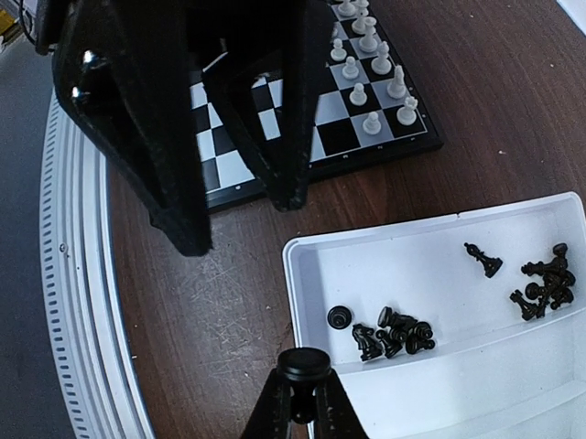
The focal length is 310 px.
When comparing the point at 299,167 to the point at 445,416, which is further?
the point at 445,416

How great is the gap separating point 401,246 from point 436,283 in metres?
0.044

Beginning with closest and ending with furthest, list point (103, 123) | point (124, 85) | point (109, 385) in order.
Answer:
point (124, 85), point (103, 123), point (109, 385)

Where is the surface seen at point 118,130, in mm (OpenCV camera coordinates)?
(-57, -28, 85)

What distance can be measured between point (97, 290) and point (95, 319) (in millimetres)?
33

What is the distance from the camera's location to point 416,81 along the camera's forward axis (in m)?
0.285

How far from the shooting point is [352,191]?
0.270 meters

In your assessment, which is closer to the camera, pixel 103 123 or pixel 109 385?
pixel 103 123

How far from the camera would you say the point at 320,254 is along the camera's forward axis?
258 millimetres

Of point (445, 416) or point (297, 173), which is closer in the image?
point (297, 173)

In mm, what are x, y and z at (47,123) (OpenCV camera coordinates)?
(-378, -141, 348)

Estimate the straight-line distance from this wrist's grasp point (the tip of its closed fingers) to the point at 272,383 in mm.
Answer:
18

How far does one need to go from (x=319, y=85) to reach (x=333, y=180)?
6.83 inches

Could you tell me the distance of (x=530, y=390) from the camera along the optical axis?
201 millimetres

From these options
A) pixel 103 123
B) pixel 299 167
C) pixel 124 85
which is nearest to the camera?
pixel 124 85

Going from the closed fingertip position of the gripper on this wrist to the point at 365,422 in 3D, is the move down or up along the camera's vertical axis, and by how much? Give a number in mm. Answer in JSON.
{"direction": "down", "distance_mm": 119}

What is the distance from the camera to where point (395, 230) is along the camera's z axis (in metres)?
0.218

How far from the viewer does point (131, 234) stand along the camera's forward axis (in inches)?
11.43

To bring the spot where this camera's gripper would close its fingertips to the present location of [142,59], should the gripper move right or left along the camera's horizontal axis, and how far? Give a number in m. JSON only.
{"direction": "left", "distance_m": 0.035}

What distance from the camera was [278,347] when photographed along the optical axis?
248mm

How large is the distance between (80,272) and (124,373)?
124 millimetres

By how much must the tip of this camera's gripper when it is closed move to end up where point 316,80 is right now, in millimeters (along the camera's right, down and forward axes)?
(5, -103, 9)

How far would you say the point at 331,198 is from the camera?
0.271 meters

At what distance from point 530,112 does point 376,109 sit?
0.185m

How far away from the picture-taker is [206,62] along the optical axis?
0.397ft

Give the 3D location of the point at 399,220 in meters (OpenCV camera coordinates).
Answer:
(0.088, 0.003, 0.258)

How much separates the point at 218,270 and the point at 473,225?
9.10 inches
